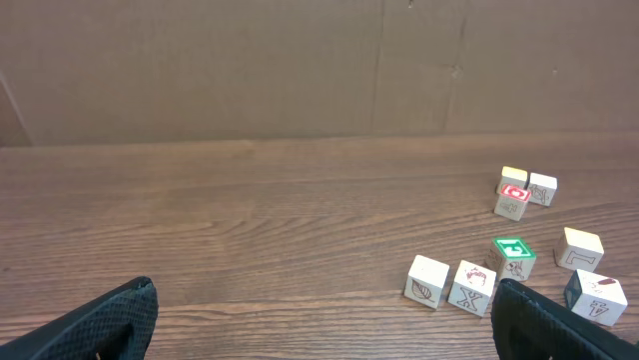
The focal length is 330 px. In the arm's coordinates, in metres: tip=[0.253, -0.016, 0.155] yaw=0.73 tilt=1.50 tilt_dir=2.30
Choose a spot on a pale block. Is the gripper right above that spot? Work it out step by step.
Pale block: at (429, 270)
Going straight down, the gripper lands: below the image
Gap right in the image ≈ 0.101 m
Gap up in the image ≈ 0.143 m
Image right, in the arm's axes = (cos(yaw), sin(yaw)) = (cos(0.73), sin(0.73)) = (0.745, 0.667)
Image up, in the arm's axes = (-sin(yaw), cos(yaw)) = (-0.667, 0.745)
Move = gap right · image right + gap up · image up = 0.101 · (0.745, 0.667) + 0.143 · (-0.667, 0.745) = (-0.020, 0.174) m
New position = tip + move = (0.253, -0.016) + (-0.020, 0.174) = (0.233, 0.158) m
Distance to move = √((-0.020)² + 0.174²) = 0.175 m
Lined up (within 0.02 m)? 0.175 ≥ 0.02, so no
